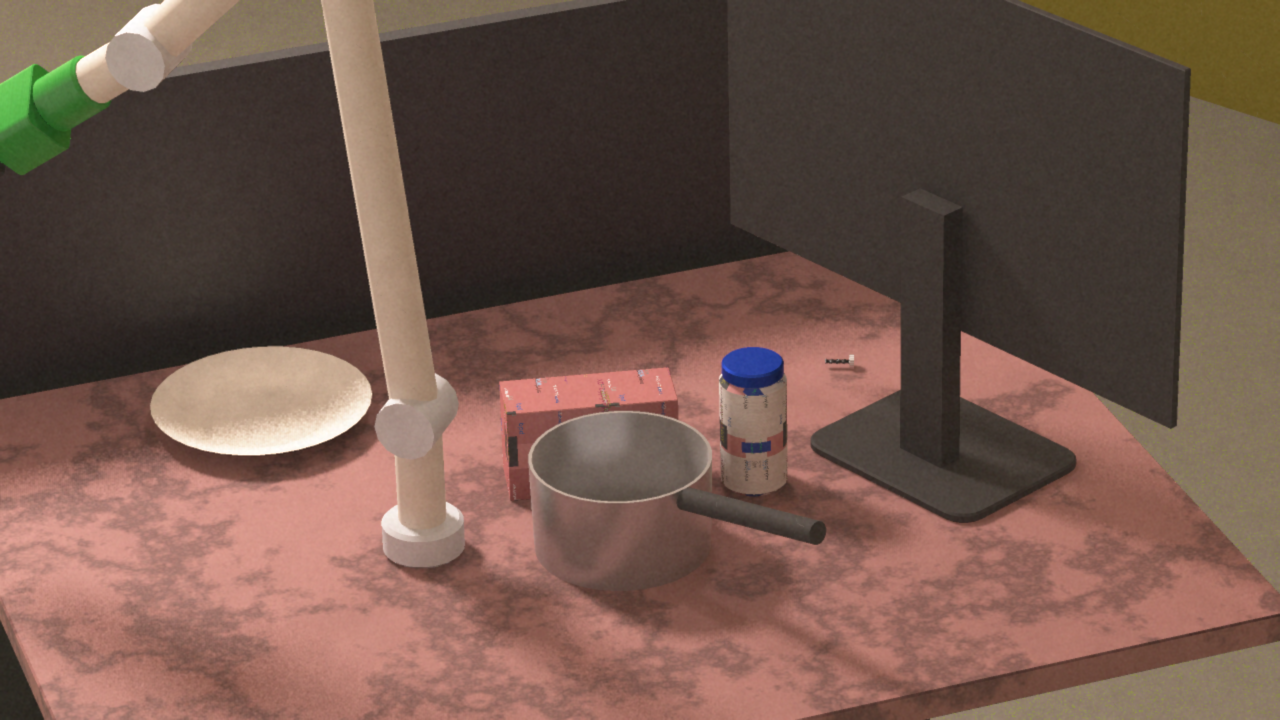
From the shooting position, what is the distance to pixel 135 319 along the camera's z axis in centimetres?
450.4

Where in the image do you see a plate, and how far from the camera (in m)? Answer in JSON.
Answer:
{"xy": [261, 400], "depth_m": 4.434}

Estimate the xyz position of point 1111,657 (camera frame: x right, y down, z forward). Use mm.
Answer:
(421, 266, 4007)

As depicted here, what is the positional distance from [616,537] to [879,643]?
0.26 meters

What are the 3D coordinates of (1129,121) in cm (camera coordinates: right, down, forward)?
(43.1, -21.0, 395.5)

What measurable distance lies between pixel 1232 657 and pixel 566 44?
1.46 m

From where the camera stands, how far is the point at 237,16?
727.8 cm

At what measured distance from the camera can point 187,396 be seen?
14.533 feet

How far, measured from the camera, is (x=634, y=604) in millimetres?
4092

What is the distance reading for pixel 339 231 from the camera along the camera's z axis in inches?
178.67

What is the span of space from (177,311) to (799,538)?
0.84 meters

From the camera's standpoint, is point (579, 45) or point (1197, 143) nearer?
point (579, 45)

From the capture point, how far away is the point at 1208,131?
682.3 centimetres

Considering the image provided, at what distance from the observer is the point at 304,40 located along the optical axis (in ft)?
23.59

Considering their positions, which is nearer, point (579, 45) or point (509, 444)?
point (509, 444)

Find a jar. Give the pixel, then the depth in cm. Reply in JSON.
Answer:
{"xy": [753, 421], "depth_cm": 421.0}

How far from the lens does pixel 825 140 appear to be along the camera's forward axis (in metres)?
4.28

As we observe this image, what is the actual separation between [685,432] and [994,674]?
405 millimetres
